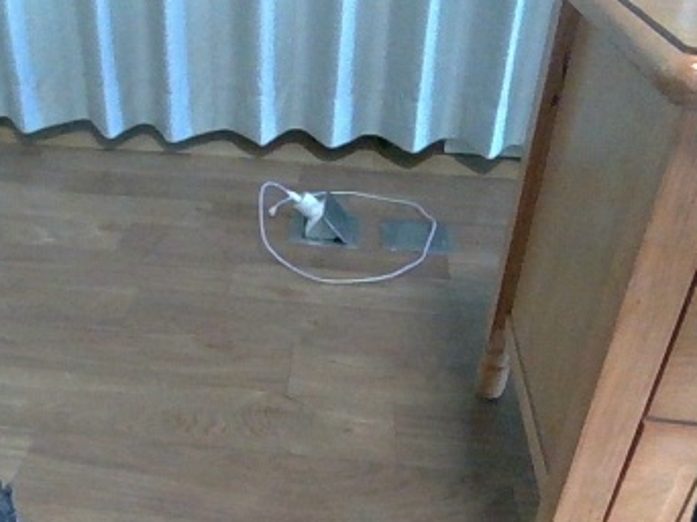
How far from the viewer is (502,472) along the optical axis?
93.4cm

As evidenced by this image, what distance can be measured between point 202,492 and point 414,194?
3.141 feet

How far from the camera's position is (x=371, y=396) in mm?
1044

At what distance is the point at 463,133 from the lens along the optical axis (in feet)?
6.08

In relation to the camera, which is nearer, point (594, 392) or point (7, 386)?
point (594, 392)

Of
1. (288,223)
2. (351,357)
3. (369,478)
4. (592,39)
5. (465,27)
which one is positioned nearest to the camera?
(592,39)

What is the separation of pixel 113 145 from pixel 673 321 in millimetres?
1480

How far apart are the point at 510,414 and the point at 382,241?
0.51 m

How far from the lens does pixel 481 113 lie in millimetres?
1802

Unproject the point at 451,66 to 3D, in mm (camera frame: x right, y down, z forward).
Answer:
(209, -399, 1768)

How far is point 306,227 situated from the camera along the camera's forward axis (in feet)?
4.90

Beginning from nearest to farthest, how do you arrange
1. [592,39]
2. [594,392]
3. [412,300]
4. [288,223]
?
1. [594,392]
2. [592,39]
3. [412,300]
4. [288,223]

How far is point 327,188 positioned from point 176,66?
1.309 ft

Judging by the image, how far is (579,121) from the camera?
71.5 centimetres

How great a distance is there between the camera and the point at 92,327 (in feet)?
3.70

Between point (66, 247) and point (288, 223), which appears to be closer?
point (66, 247)

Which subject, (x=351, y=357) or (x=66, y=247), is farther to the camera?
(x=66, y=247)

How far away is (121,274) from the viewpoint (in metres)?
1.28

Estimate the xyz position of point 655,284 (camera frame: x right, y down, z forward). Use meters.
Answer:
(0.188, 0.016, 0.522)

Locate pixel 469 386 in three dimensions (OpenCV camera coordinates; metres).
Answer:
(0.159, 0.167, 1.084)

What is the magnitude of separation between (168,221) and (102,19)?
0.48 metres

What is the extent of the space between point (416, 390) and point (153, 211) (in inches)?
27.08

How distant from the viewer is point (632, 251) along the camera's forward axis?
52.4cm
